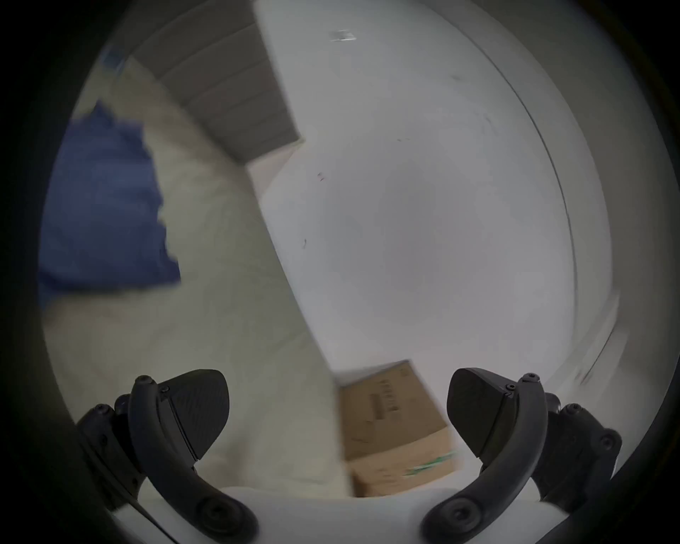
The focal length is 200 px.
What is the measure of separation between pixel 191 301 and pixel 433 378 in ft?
4.79

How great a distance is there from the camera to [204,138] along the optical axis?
0.46 metres

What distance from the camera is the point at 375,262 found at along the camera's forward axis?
1129mm

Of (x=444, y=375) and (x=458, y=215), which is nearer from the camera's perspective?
(x=458, y=215)

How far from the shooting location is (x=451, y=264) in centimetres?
112.5

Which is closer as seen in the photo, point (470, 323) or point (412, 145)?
point (412, 145)

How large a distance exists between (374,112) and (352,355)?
1.57 metres

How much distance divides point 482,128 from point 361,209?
48.13 inches

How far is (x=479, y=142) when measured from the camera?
1029 millimetres

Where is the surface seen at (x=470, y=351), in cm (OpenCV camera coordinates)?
(93.1, 56.8, 117.3)

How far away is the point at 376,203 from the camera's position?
1094mm

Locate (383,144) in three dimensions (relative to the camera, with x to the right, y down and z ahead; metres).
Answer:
(0.259, -0.782, 1.049)

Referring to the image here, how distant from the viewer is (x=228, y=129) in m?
0.65

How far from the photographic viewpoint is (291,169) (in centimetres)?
106.7

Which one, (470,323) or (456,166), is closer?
(456,166)

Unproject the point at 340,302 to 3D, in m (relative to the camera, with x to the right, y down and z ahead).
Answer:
(0.002, 0.171, 1.151)

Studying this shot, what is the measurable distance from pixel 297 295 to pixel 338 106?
1.24 metres

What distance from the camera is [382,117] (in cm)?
102.0

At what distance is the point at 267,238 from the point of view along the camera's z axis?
0.94 m

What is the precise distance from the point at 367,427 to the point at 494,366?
1.17 m

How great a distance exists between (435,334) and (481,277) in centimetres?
49.3
